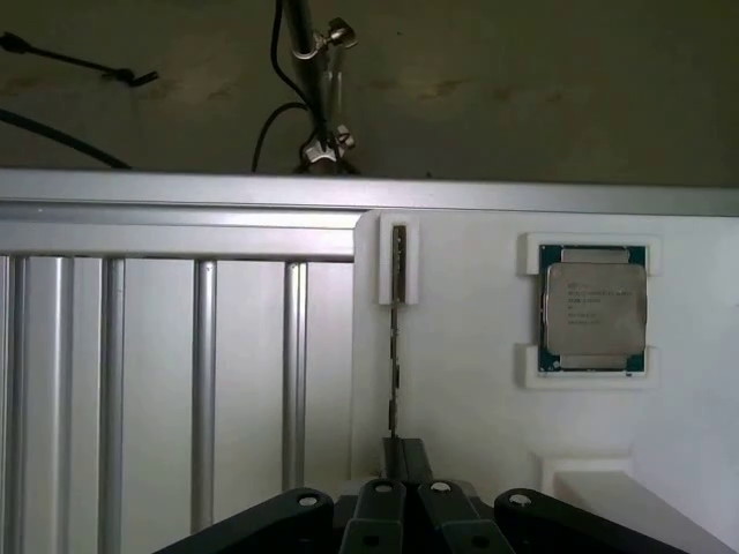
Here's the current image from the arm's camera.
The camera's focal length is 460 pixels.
How much is the width of the processor chip seen at column 594, row 285 in centimeters? Reply in plain English.
Answer: The estimated width of the processor chip seen at column 594, row 285 is 4.3 centimeters.
please estimate depth for the processor chip seen at column 594, row 285
(Unit: centimeters) Reply in plain English.
Answer: The camera depth at the processor chip seen at column 594, row 285 is 18.3 centimeters.
